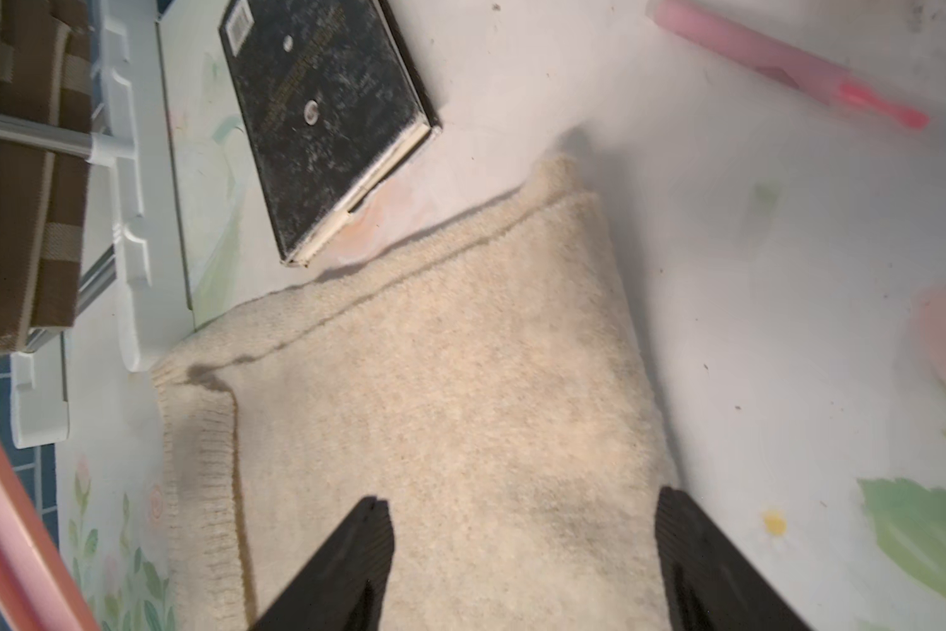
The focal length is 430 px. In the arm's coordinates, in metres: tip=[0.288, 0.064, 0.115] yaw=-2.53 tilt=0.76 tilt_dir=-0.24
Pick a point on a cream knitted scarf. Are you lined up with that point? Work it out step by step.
Cream knitted scarf: pixel (457, 365)
Going straight down, the gripper lands at: (627, 422)
Error right in the picture ~ -0.089 m
Error up in the picture ~ 0.012 m
Picture right, in the arm's axes = (cos(yaw), sin(yaw)) = (cos(-2.53), sin(-2.53)) = (-0.819, -0.574)
Picture up, in the arm's axes = (-sin(yaw), cos(yaw)) = (0.574, -0.819)
Move = error right * picture right + error up * picture up = -0.089 * (-0.819, -0.574) + 0.012 * (0.574, -0.819) = (0.080, 0.041) m
Goal = tip + move = (0.288, 0.064) + (0.080, 0.041) = (0.368, 0.105) m
Length of the move = sqrt(0.080**2 + 0.041**2) = 0.090 m
Lined up (within 0.02 m)? 0.090 >= 0.02, so no
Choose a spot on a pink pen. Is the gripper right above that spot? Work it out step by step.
Pink pen: pixel (778, 51)
Going straight down, the gripper lands at: (627, 422)
Error right in the picture ~ 0.054 m
Error up in the picture ~ 0.133 m
Picture right, in the arm's axes = (cos(yaw), sin(yaw)) = (cos(-2.53), sin(-2.53)) = (-0.819, -0.574)
Picture up, in the arm's axes = (-sin(yaw), cos(yaw)) = (0.574, -0.819)
Move = error right * picture right + error up * picture up = 0.054 * (-0.819, -0.574) + 0.133 * (0.574, -0.819) = (0.032, -0.140) m
Goal = tip + move = (0.288, 0.064) + (0.032, -0.140) = (0.320, -0.076) m
Length of the move = sqrt(0.032**2 + (-0.140)**2) = 0.144 m
Lined up (within 0.02 m)? 0.144 >= 0.02, so no
